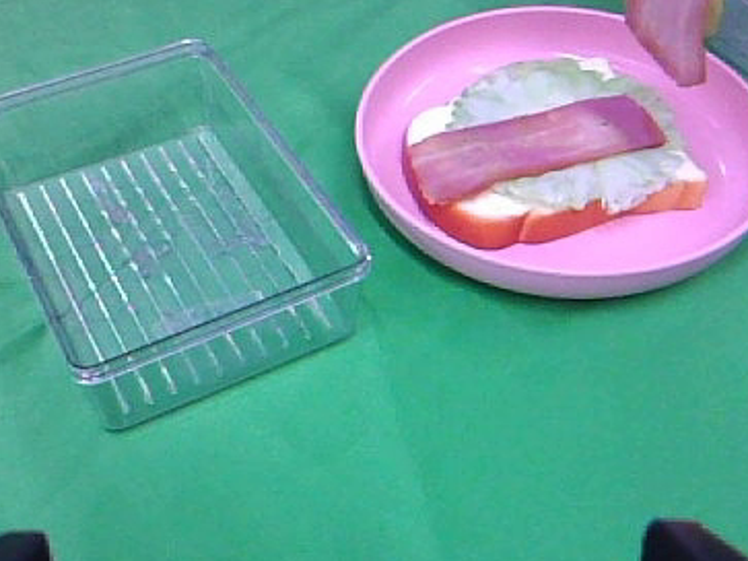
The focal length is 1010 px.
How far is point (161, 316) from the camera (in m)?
0.474
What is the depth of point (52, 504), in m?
0.411
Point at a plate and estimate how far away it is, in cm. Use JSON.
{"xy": [637, 252], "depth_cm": 49.4}
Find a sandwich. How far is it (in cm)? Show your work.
Location: (549, 149)
Edges: (409, 179), (675, 120)
Apparent size = √((675 - 409)² + (179 - 120)²) = 272 px
Real size ≈ 14.2 cm
Distance from the camera = focal length · real size / apparent size = 1010 · 14.2 / 272 = 52.7 cm
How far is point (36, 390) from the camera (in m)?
0.449
